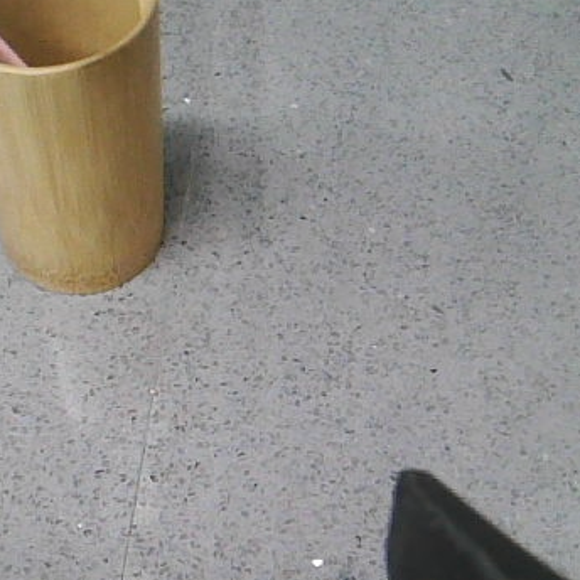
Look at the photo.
The in-plane displacement between the gripper axis and the bamboo cup at (64, 128) amounts to 0.046 m left and 0.029 m up.
The bamboo cup at (64, 128) lies ahead of the gripper tips, along the gripper axis, by 0.204 m.
